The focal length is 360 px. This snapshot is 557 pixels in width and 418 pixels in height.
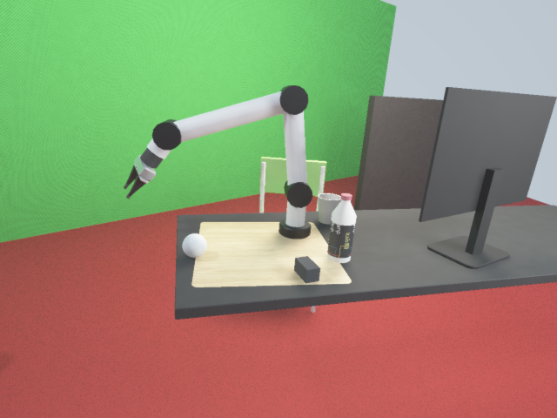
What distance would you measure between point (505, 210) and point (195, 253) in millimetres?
1427

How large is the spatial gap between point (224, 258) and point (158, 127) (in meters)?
0.425

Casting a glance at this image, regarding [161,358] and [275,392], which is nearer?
[275,392]

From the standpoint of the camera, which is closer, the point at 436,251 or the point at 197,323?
the point at 436,251

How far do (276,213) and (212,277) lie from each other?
53.1cm

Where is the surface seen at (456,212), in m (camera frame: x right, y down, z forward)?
(0.519, 0.009, 1.038)

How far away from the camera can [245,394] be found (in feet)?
5.135

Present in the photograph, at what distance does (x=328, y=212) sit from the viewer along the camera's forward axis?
51.01 inches

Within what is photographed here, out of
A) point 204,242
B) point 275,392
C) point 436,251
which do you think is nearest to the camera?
point 204,242

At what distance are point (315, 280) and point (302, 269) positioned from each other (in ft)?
0.145

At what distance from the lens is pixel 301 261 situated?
934 mm

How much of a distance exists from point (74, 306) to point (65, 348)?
0.366m

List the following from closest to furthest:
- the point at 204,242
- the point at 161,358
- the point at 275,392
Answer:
the point at 204,242 → the point at 275,392 → the point at 161,358

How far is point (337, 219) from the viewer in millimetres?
992

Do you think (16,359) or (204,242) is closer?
(204,242)

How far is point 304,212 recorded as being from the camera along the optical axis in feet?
3.841

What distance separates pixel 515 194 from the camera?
119.3cm

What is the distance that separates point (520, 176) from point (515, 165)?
0.069 meters

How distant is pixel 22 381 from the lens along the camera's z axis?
5.091 feet

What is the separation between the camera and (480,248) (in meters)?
1.129

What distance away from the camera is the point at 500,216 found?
1537 millimetres

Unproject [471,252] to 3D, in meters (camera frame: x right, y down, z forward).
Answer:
(0.604, 0.135, 1.115)

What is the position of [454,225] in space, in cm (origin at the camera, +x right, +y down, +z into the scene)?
(68.5, 6.6, 138.5)
